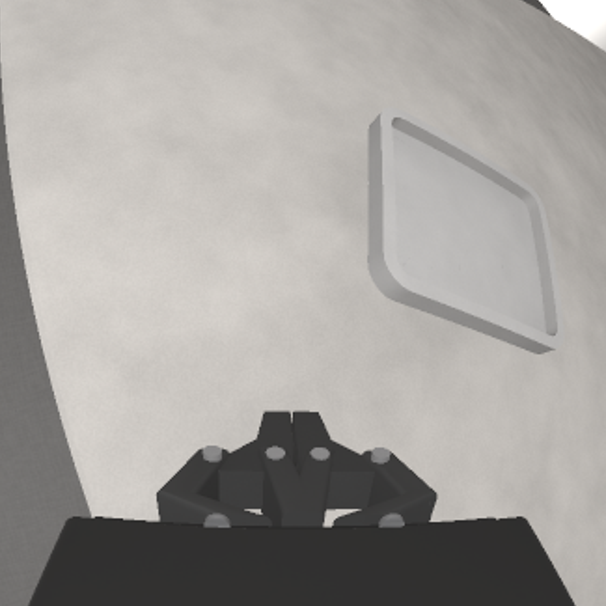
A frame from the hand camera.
Estimate depth: the tray at pixel 459,235.
Around 0.204 meters.
Estimate depth: point 161,271.
Around 0.139 meters.
Estimate depth: point 45,444.
Around 0.810 meters.
Estimate depth: point 461,370.
Around 0.180 meters.
